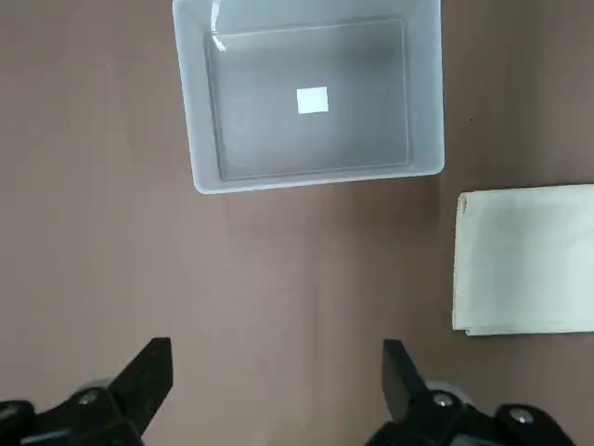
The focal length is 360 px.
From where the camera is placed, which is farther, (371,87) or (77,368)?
(77,368)

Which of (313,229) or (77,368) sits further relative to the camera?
(77,368)

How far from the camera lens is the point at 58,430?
0.09 metres

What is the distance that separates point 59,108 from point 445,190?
0.61 meters

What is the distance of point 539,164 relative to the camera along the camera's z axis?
55.8 centimetres

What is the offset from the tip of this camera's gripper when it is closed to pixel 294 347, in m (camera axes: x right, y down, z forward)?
(0.002, 0.150, 0.450)

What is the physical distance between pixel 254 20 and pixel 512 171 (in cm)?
45.2

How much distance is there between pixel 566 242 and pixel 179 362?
66.4 cm

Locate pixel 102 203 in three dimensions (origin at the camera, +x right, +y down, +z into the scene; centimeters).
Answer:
(-31.1, -4.0, 56.8)

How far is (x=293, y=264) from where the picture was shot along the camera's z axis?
0.58 meters

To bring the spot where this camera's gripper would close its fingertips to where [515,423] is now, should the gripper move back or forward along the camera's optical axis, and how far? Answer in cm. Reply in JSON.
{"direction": "back", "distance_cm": 6.9}

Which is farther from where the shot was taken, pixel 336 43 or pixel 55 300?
pixel 55 300

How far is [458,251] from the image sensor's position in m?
0.57

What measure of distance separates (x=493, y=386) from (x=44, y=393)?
2.554 ft

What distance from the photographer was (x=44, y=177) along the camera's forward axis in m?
0.56

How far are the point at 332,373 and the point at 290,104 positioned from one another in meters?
0.45

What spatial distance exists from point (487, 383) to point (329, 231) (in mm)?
383

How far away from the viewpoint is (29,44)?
0.53 meters

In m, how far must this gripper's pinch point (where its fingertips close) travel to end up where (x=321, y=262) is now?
0.43

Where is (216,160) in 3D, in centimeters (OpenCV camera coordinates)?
(-12.5, -10.4, 55.2)

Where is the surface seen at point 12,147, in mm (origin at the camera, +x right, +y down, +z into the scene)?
(-444, -126, 554)

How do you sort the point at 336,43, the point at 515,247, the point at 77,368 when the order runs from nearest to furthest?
the point at 336,43 < the point at 515,247 < the point at 77,368

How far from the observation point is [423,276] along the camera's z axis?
0.59 metres

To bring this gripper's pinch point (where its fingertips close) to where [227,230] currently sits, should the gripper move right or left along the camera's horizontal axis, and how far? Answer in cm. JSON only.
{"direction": "left", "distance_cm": 10.5}

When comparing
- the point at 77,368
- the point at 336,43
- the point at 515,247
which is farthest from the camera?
the point at 77,368

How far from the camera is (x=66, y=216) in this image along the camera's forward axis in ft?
1.87

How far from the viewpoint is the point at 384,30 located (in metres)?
0.53
